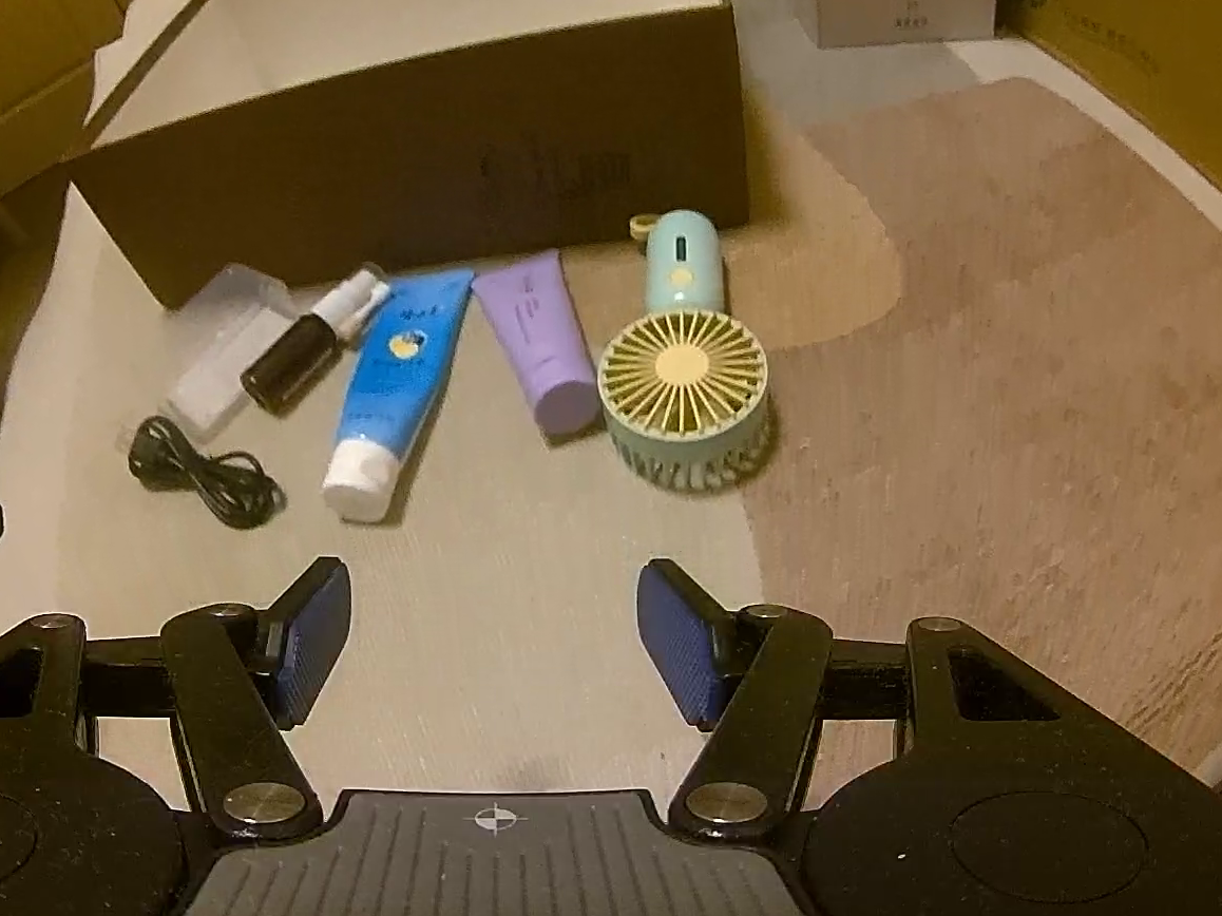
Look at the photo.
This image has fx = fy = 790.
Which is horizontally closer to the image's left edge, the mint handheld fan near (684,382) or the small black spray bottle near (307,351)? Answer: the small black spray bottle
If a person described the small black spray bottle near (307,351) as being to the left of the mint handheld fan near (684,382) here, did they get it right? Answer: yes
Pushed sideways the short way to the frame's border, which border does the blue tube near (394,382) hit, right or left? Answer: left
